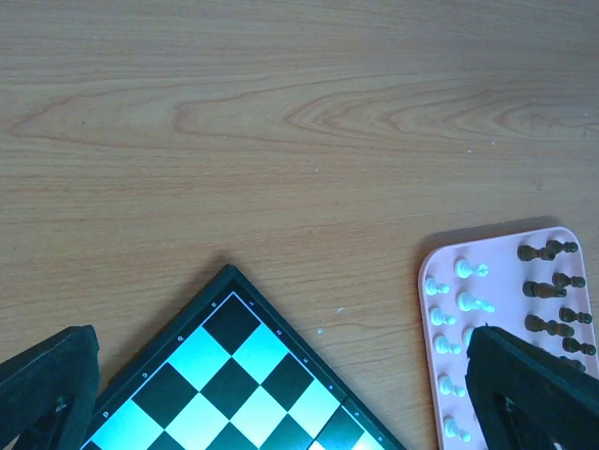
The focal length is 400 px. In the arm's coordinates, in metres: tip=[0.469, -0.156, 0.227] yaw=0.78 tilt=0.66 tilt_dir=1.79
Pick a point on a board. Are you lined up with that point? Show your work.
Board: pixel (228, 378)
Where the gripper would land if lowered straight down: (172, 284)
Gap right in the picture ≈ 0.038 m
Gap up in the picture ≈ -0.067 m
Picture right, in the arm's axes = (cos(yaw), sin(yaw)) = (cos(0.78), sin(0.78)) = (0.711, 0.703)
Picture up, in the arm's axes = (-sin(yaw), cos(yaw)) = (-0.703, 0.711)
Move = gap right * picture right + gap up * picture up = 0.038 * (0.711, 0.703) + (-0.067) * (-0.703, 0.711) = (0.074, -0.021) m
New position = tip + move = (0.469, -0.156) + (0.074, -0.021) = (0.543, -0.177) m
Distance to move = sqrt(0.074^2 + (-0.021)^2) = 0.077 m
Lined up (within 0.02 m)? 0.077 >= 0.02, so no
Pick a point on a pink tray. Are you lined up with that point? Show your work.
Pink tray: pixel (501, 288)
Where the gripper would land if lowered straight down: (172, 284)
Gap right in the picture ≈ 0.327 m
Gap up in the picture ≈ -0.017 m
Picture right, in the arm's axes = (cos(yaw), sin(yaw)) = (cos(0.78), sin(0.78)) = (0.711, 0.703)
Picture up, in the arm's axes = (-sin(yaw), cos(yaw)) = (-0.703, 0.711)
Move = gap right * picture right + gap up * picture up = 0.327 * (0.711, 0.703) + (-0.017) * (-0.703, 0.711) = (0.244, 0.218) m
New position = tip + move = (0.469, -0.156) + (0.244, 0.218) = (0.713, 0.062) m
Distance to move = sqrt(0.244^2 + 0.218^2) = 0.327 m
Lined up (within 0.02 m)? 0.327 >= 0.02, so no
